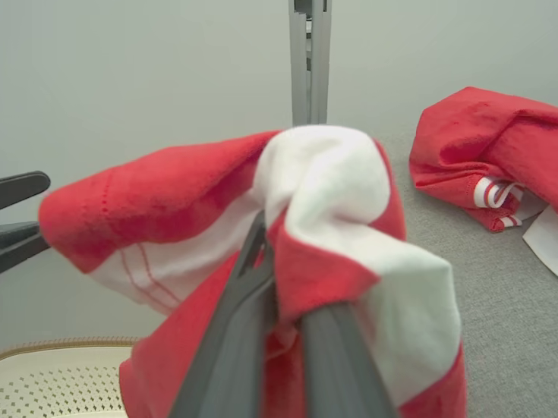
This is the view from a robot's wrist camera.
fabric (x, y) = (315,207)
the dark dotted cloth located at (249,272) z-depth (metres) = No dark dotted cloth in this image.
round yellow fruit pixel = No round yellow fruit in view.
